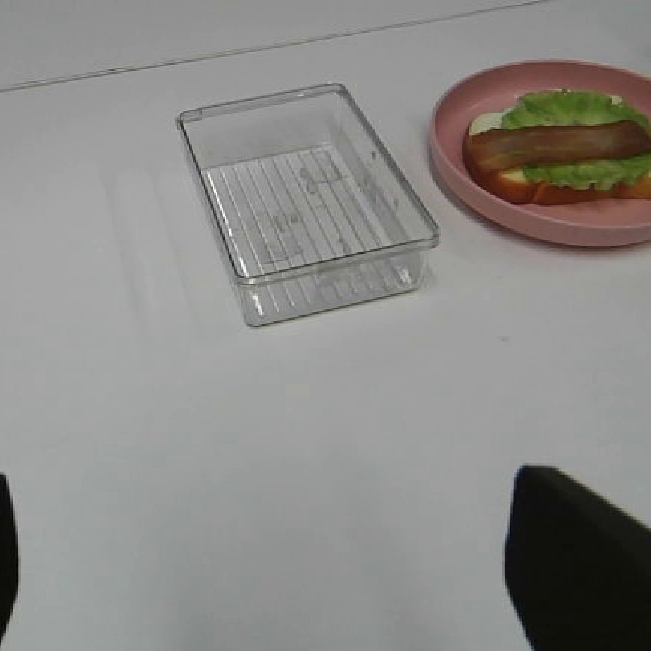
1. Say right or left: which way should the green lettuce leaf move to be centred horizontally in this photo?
left
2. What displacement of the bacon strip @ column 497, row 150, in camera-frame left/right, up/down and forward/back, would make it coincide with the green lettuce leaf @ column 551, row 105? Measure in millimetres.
51 mm to the right; 42 mm up; 31 mm forward
